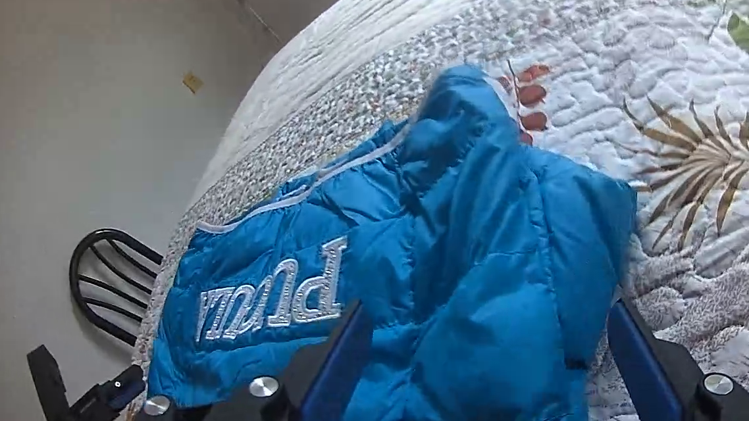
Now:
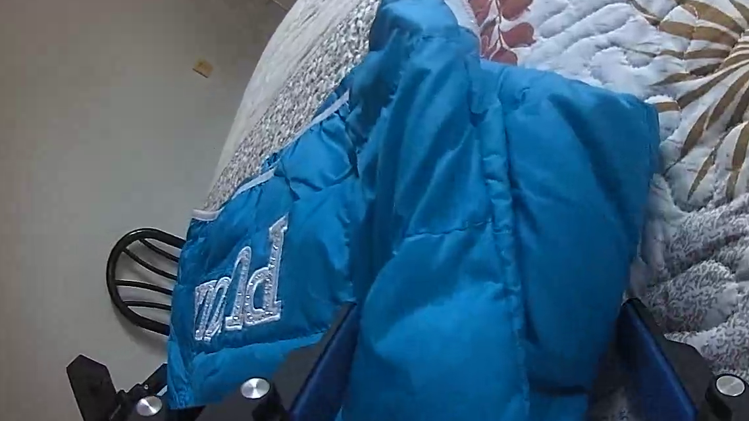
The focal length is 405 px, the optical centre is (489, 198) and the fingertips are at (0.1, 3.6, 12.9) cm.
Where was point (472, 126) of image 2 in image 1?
[521, 190]
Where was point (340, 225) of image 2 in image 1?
[401, 249]
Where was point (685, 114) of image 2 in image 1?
[654, 195]
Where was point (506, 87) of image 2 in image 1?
[530, 162]
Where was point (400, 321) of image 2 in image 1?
[486, 304]
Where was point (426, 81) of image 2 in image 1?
[497, 156]
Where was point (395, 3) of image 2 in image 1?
[457, 87]
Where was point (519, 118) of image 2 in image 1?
[552, 188]
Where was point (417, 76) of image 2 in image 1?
[489, 150]
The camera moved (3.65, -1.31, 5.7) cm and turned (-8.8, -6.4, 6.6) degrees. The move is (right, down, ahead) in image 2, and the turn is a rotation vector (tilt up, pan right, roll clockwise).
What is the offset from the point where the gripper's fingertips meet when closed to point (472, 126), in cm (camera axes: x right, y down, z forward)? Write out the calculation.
Match in image 1: (521, 190)
Lens distortion: small
Without the rotation = (521, 190) rotated by (8.8, 6.4, -6.6) degrees = (563, 120)
Parallax in x = 563 - 472 = 91 px
Pixels from centre = 563 - 489 = 74 px
Depth = (focal length * move right - pixels from centre * move ahead) / parallax = (405 * 3.65 - 74 * 5.7) / 91 = (1478.25 - 421.8) / 91 = 1056.45 / 91 = 11.6 cm
Right of the camera = (x - centre x) * depth / focal length = (472 - 489) * 11.6 / 405 = -0.5 cm
Down from the camera = (y - centre y) * depth / focal length = (126 - 198) * 11.6 / 405 = -2.1 cm
From the fingertips = (right, down, depth) - fingertips = (-0.5, -2.1, 11.6) - (0.1, 3.6, 12.9) = (-0.6, -5.7, -1.3) cm
Between the fingers? no
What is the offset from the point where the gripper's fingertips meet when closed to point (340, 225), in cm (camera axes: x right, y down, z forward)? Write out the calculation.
Match in image 1: (401, 249)
Lens distortion: small
Without the rotation = (401, 249) rotated by (8.8, 6.4, -6.6) degrees = (451, 193)
Parallax in x = 451 - 340 = 111 px
Pixels from centre = 451 - 489 = -38 px
Depth = (focal length * move right - pixels from centre * move ahead) / parallax = (405 * 3.65 - (-38) * 5.7) / 111 = (1478.25 - (-216.6)) / 111 = 1694.85 / 111 = 15.3 cm
Right of the camera ≈ -5.9 cm
Down from the camera ≈ 1.1 cm
From the fingertips = (right, down, depth) - fingertips = (-5.9, 1.1, 15.3) - (0.1, 3.6, 12.9) = (-6.0, -2.5, 2.4) cm
Between the fingers? no
